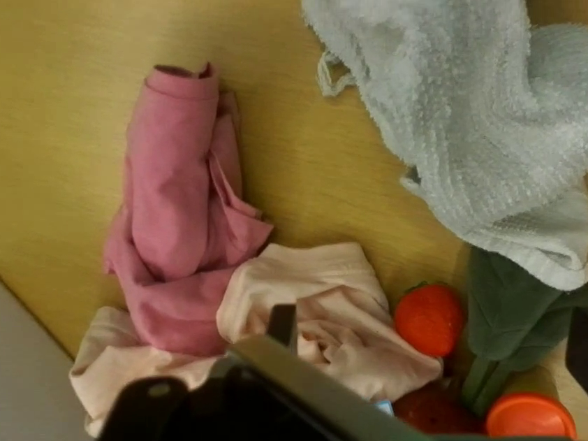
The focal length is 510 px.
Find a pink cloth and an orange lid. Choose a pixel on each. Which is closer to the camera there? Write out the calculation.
Pink cloth: at (188, 230), depth: about 33.4 cm
Orange lid: at (526, 414), depth: about 30.1 cm
Comparison: 30.1 < 33.4
Closer to the camera: orange lid
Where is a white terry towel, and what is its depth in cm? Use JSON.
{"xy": [501, 100], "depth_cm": 23.5}
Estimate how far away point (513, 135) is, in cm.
23.9
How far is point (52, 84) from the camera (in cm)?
40.7
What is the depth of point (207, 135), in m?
0.324
